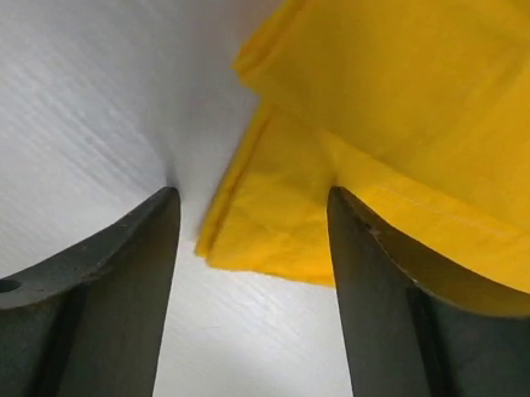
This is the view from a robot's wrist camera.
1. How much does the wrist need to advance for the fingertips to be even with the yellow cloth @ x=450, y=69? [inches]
0.6 in
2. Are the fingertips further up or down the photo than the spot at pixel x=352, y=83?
Down
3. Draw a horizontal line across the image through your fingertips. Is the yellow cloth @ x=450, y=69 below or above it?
Above
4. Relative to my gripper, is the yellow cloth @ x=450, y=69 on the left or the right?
Right
